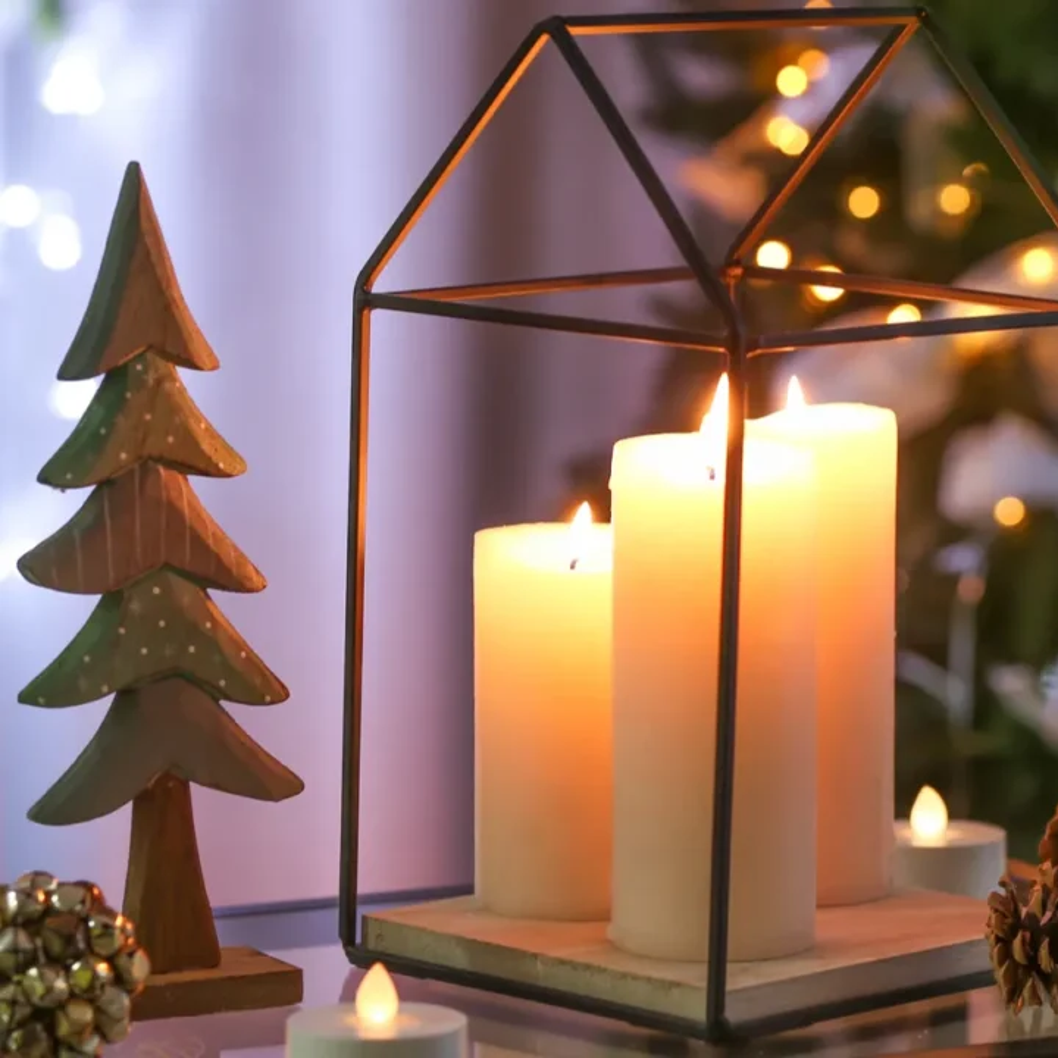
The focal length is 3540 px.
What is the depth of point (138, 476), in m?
0.952
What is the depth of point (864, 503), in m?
0.960
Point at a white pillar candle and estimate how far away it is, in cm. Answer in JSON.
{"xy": [686, 698], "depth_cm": 89.1}
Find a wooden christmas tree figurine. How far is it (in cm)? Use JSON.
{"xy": [155, 622], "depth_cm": 94.7}
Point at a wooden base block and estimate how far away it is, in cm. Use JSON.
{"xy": [682, 986], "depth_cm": 88.0}
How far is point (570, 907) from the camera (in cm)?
94.9
